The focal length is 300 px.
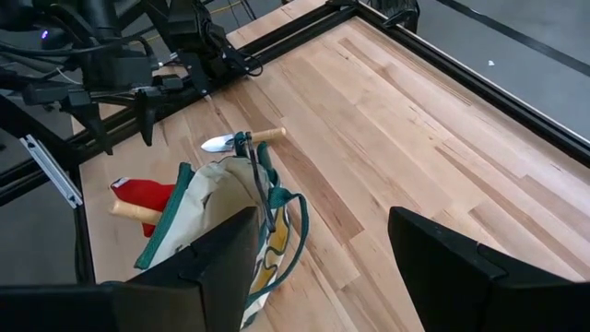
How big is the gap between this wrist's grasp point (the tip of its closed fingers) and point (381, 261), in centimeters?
34.2

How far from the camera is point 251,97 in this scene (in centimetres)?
64.9

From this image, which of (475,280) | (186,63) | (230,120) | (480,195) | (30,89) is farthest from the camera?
(186,63)

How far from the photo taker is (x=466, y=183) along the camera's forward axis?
453 millimetres

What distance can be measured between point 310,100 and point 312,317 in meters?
0.398

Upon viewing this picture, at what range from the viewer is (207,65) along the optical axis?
0.658m

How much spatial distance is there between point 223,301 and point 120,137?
694 millimetres

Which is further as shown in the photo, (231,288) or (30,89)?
(30,89)

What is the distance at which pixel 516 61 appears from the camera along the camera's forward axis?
1.749 metres

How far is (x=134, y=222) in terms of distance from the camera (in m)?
0.528

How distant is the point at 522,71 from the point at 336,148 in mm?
1757

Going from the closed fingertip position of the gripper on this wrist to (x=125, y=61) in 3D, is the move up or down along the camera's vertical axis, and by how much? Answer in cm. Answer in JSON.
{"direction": "up", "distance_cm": 14.4}

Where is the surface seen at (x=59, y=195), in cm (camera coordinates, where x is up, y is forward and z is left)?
(-6.2, 60.9, 50.1)

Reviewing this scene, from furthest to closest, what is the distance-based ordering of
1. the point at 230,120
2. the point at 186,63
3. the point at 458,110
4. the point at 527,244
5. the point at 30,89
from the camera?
the point at 186,63, the point at 230,120, the point at 458,110, the point at 527,244, the point at 30,89

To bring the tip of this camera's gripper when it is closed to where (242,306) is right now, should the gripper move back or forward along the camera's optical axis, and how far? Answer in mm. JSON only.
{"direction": "back", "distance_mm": 24}

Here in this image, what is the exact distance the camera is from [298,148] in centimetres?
54.9

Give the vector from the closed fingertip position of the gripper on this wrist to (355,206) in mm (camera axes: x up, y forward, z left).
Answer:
(-44, 358, -75)

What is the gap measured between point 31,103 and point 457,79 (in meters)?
0.651

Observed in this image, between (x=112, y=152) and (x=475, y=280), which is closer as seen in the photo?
(x=475, y=280)

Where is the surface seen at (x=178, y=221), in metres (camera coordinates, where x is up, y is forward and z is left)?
(-0.065, 0.347, 0.143)

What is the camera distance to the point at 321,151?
21.09 inches

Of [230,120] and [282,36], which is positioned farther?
[282,36]

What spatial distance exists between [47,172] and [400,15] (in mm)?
785

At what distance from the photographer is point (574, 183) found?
1.383ft

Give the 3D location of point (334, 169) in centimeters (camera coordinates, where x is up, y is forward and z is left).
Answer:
(-0.5, 51.1, -5.7)

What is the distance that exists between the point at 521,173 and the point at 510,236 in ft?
0.348

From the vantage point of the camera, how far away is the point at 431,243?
7.7 centimetres
